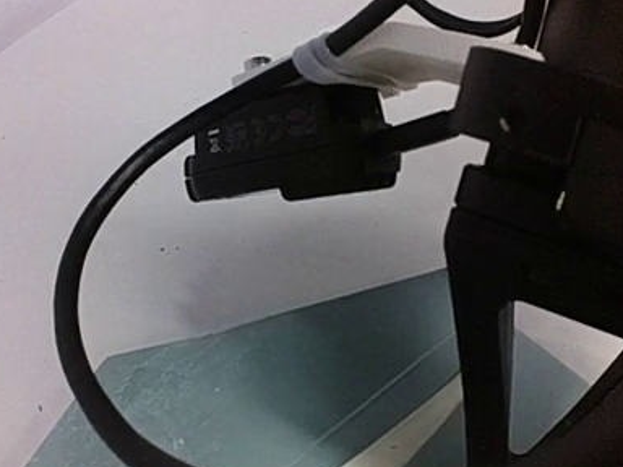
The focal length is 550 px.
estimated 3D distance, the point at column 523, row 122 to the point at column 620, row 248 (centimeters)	2.3
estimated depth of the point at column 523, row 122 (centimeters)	7.2
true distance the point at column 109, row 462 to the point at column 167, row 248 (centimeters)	9.3
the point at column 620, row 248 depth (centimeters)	6.9
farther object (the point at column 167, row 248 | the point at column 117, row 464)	point at column 167, row 248
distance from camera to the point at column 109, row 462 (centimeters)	15.8
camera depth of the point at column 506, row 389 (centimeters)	11.2
